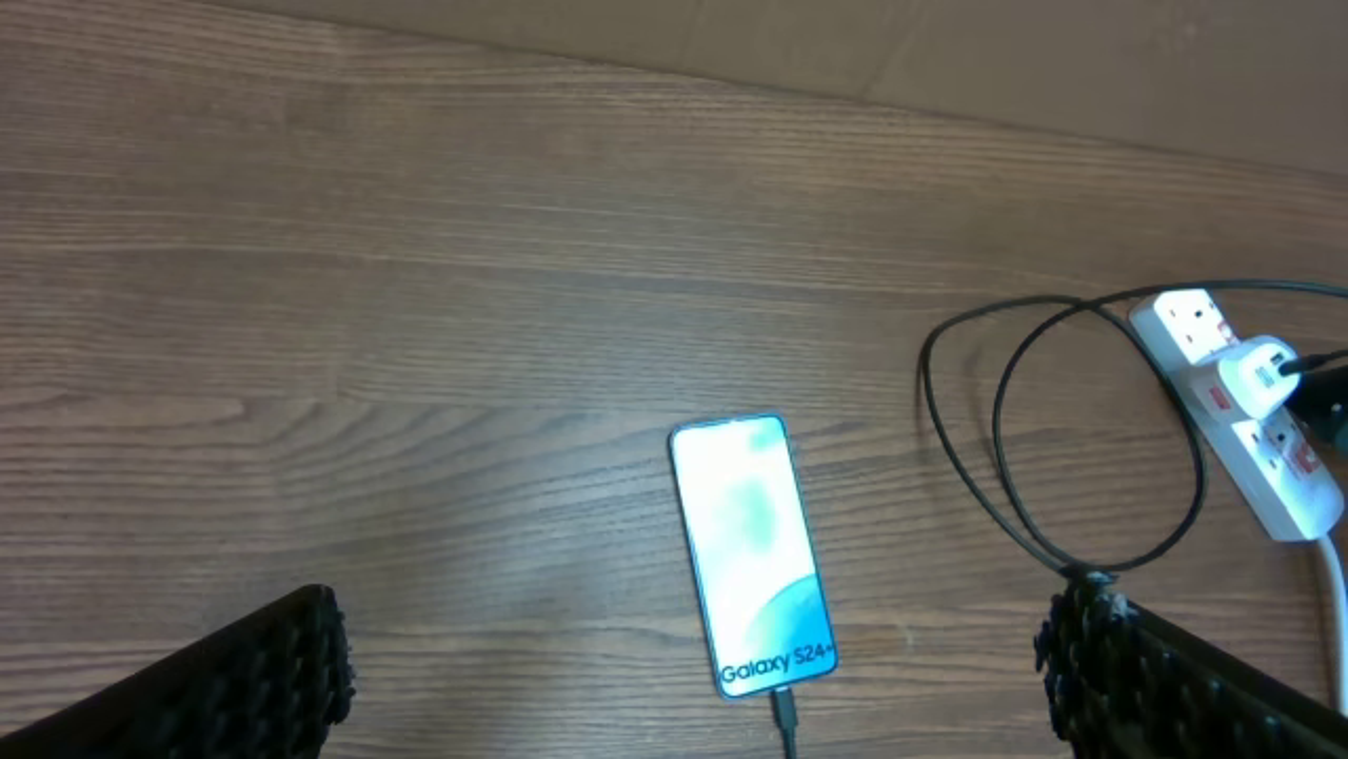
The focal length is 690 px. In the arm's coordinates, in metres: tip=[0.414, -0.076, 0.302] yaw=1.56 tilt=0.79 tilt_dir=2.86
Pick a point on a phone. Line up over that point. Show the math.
Phone: at (761, 589)
Going straight down, the gripper lands at: (530, 596)
Error right in the image ≈ 0.132 m
Error up in the image ≈ 0.005 m
Image right, in the arm's axes = (cos(yaw), sin(yaw)) = (cos(1.56), sin(1.56)) = (0.011, 1.000)
Image up, in the arm's axes = (-sin(yaw), cos(yaw)) = (-1.000, 0.011)
Move = error right × image right + error up × image up = 0.132 × (0.011, 1.000) + 0.005 × (-1.000, 0.011) = (-0.004, 0.132) m
New position = tip + move = (0.414, -0.076) + (-0.004, 0.132) = (0.410, 0.056) m
Distance to move = √((-0.004)² + 0.132²) = 0.132 m
Lined up before the move (within 0.02 m)? 0.132 ≥ 0.02, so no
